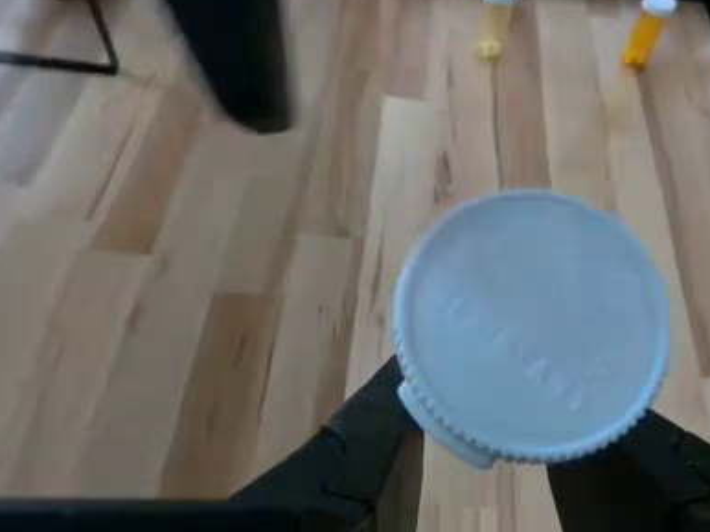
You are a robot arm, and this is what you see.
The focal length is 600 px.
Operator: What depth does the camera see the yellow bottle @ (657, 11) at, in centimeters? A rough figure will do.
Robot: ~49 centimeters
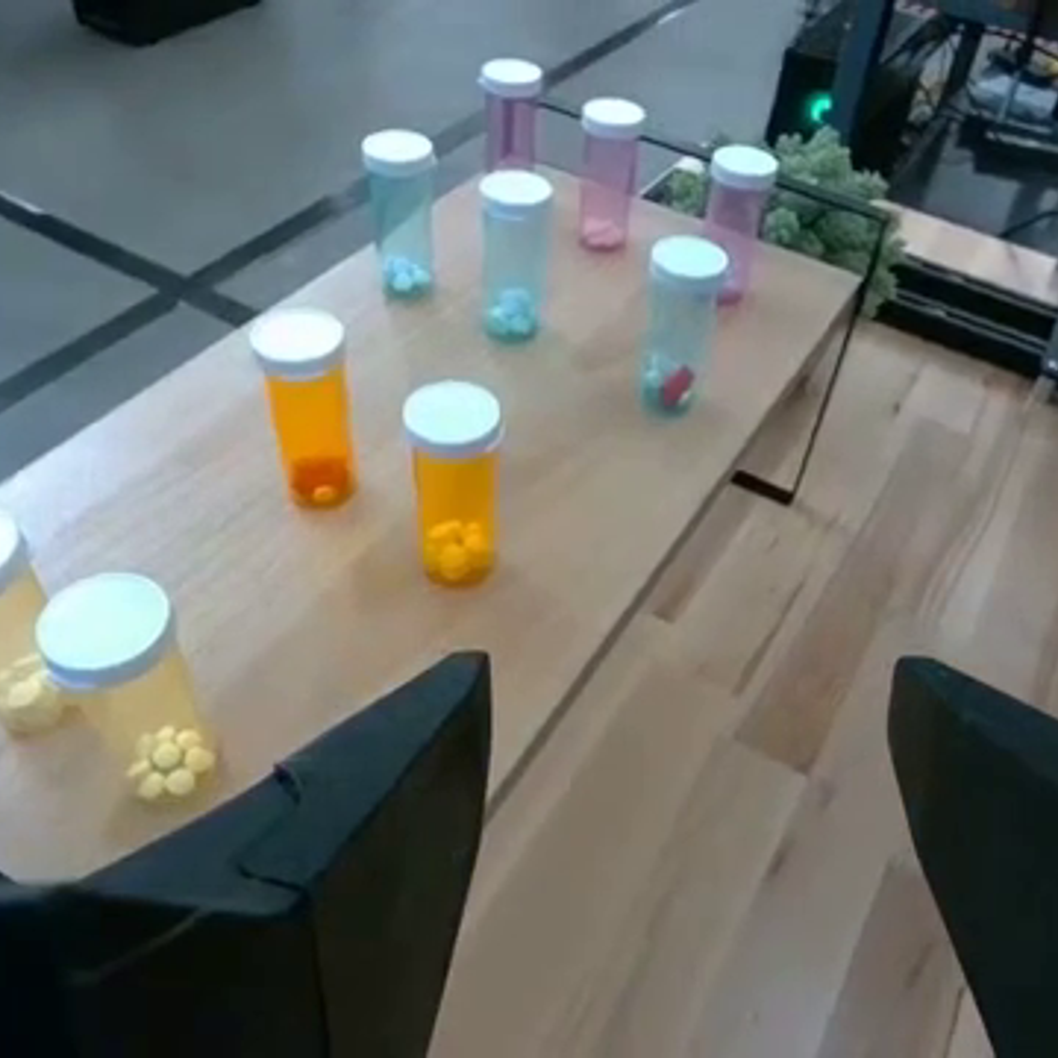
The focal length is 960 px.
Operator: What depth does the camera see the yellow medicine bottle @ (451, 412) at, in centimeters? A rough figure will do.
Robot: ~26 centimeters
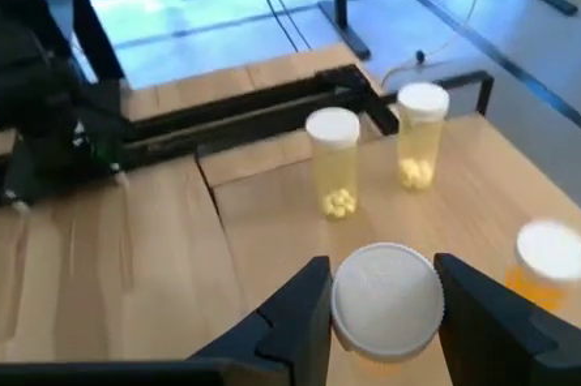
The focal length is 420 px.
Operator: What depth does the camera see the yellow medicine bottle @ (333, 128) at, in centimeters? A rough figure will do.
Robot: ~21 centimeters
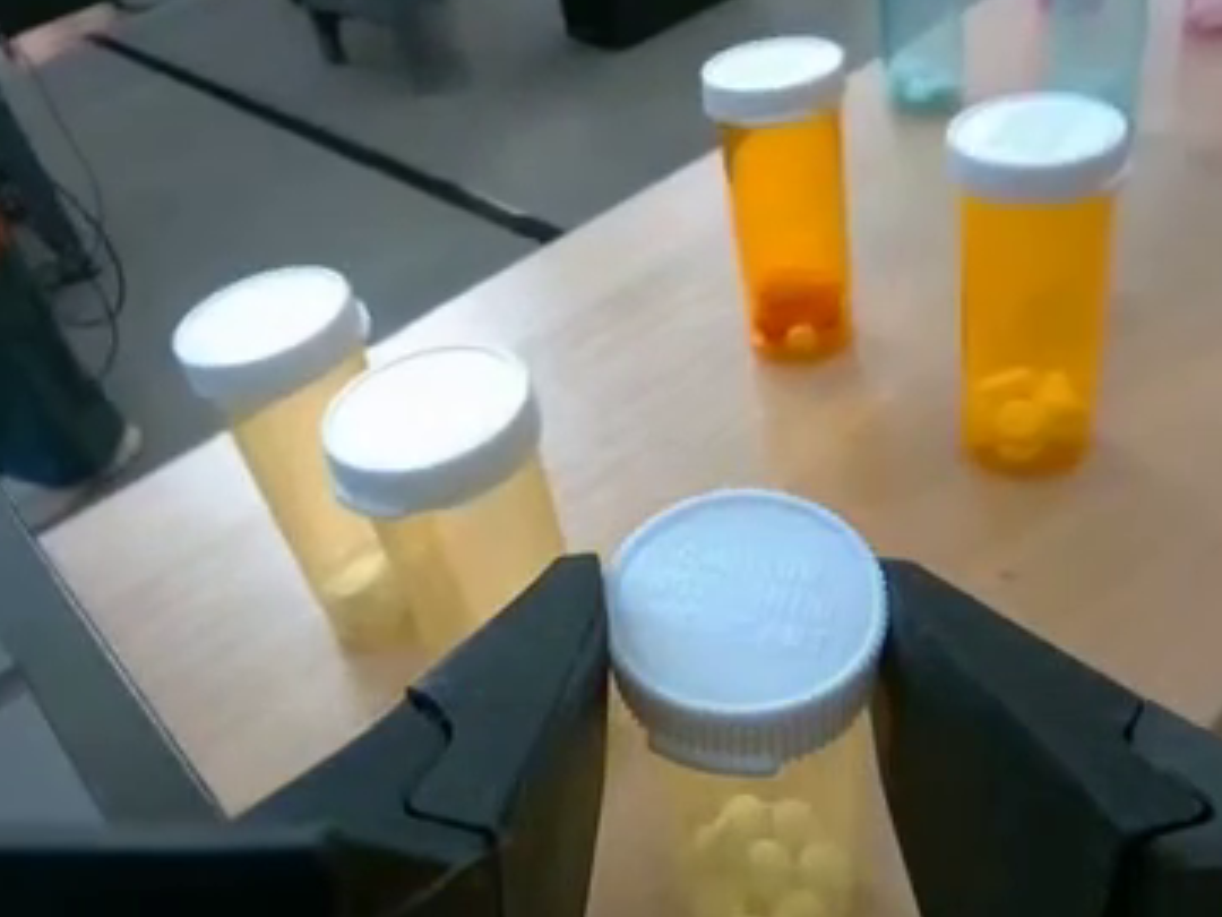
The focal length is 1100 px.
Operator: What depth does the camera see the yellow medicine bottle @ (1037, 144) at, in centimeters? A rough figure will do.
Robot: ~16 centimeters
